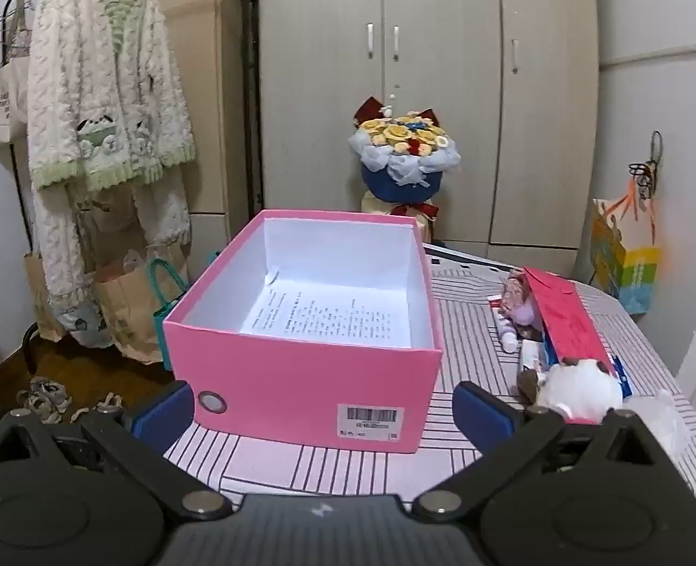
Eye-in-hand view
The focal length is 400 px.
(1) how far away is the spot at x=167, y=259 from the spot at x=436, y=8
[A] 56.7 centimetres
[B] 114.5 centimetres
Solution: [B]
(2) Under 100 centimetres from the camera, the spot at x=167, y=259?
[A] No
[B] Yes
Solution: [A]
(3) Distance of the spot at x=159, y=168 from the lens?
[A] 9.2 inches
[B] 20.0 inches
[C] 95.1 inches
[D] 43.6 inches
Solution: [D]
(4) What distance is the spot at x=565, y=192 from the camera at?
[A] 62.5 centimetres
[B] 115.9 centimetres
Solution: [B]
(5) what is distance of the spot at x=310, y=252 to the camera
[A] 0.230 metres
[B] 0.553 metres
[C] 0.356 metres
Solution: [B]
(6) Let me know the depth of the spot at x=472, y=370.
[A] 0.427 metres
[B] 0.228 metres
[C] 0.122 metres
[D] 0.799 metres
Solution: [A]
